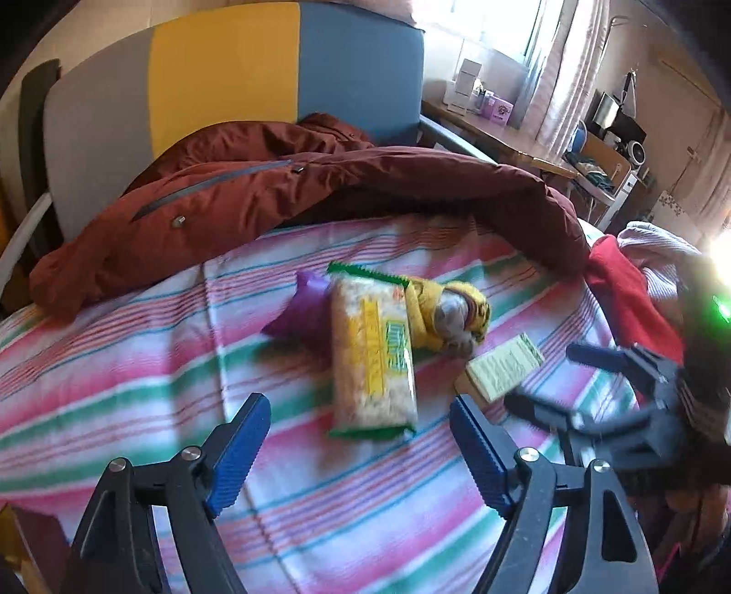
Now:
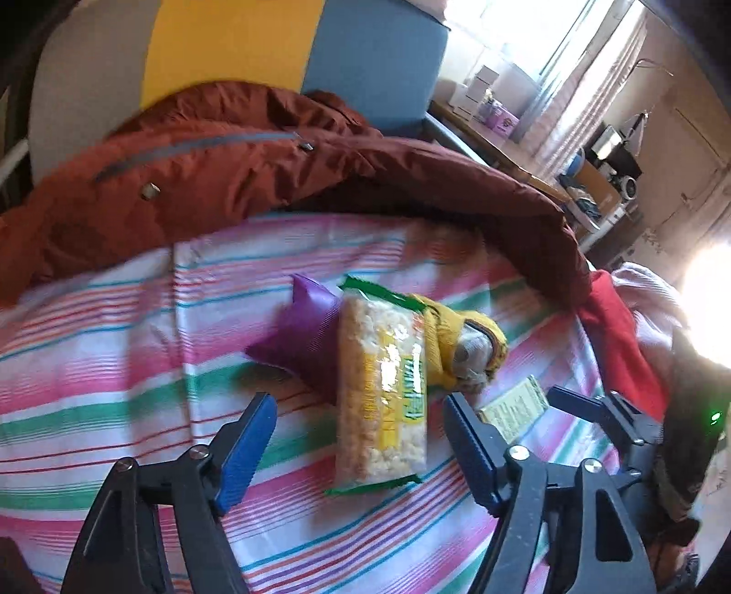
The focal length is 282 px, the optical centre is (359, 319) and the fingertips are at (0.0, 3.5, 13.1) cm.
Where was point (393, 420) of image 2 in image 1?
[379, 370]
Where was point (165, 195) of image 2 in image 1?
[189, 224]
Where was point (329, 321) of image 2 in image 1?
[325, 302]
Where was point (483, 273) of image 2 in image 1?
[475, 251]
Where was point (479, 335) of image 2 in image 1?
[456, 298]
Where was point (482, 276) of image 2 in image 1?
[475, 255]
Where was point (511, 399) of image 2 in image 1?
[501, 354]
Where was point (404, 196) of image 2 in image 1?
[388, 196]
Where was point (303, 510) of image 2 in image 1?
[310, 456]
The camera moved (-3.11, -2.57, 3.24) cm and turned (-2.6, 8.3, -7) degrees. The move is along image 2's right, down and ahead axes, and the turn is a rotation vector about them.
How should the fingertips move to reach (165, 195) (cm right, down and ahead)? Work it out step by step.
In image 1: (189, 224)
Lens distortion: too large to triangulate
Depth ~ 12.6 cm
Right of the camera ~ -11.5 cm
Down from the camera ~ -7.4 cm
From the fingertips = (right, down, depth) - fingertips = (-11.5, -7.4, 12.6) - (0.0, 3.5, 13.1) = (-11.5, -10.9, -0.5) cm
Between the fingers? no
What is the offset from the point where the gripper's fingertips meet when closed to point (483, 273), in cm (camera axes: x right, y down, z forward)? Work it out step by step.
In image 1: (475, 251)
Lens distortion: small
With the camera's turn undone = (475, 251) rotated by (2.6, -8.3, 7) degrees = (438, 253)
Disparity in x = 438 - 483 = -45 px
Pixels from centre = 438 - 359 = 79 px
Depth = (focal length * move right - pixels from centre * move ahead) / disparity = (282 * (-3.11) - 79 * 3.24) / (-45) = (-877.02 - 255.96) / (-45) = -1132.98 / (-45) = 25.2 cm
Right of the camera ~ 12.0 cm
Down from the camera ~ -4.5 cm
From the fingertips = (right, down, depth) - fingertips = (12.0, -4.5, 25.2) - (0.0, 3.5, 13.1) = (12.0, -8.0, 12.1) cm
Between the fingers? no
